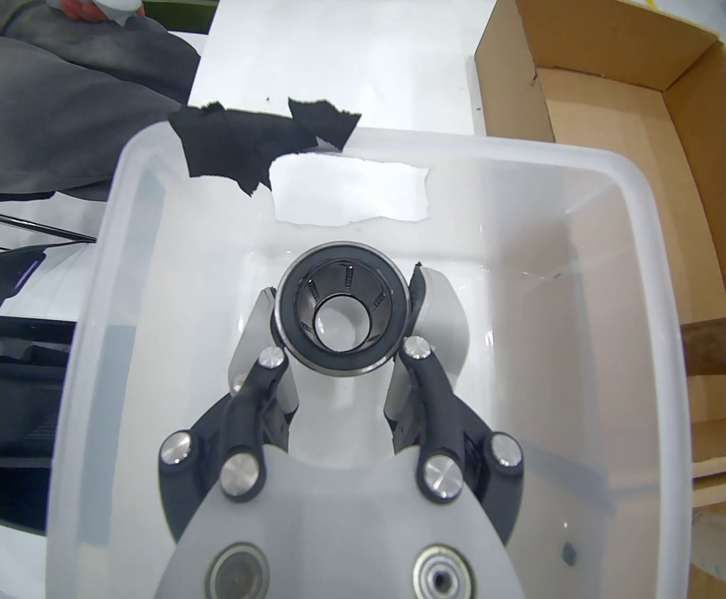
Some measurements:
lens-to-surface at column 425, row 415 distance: 0.071 m
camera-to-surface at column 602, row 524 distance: 0.091 m
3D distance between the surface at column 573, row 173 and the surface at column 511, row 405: 0.127 m
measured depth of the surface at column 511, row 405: 0.156 m
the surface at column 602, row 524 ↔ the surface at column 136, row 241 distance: 0.205 m
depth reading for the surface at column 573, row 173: 0.101 m
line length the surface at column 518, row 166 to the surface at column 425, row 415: 0.097 m
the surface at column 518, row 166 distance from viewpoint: 0.101 m
